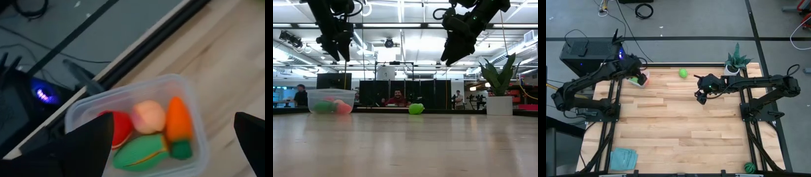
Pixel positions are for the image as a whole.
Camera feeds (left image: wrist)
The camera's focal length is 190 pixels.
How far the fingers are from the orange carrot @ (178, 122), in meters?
From the fingertips, the distance to the orange carrot @ (178, 122) comes to 0.159m.
